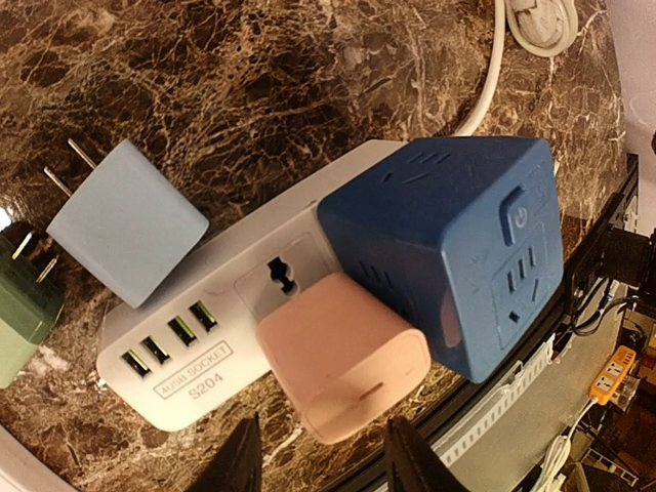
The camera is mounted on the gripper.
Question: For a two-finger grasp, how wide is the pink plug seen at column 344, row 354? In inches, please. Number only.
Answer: 1.5

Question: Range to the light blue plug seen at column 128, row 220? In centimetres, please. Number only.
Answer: 10.1

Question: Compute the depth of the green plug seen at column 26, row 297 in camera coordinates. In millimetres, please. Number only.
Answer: 90

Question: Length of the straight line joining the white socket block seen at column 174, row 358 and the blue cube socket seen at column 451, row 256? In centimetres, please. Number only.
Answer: 9.9

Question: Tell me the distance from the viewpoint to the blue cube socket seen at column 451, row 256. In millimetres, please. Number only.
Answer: 76

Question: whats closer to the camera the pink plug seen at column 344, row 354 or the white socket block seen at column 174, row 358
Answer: pink plug

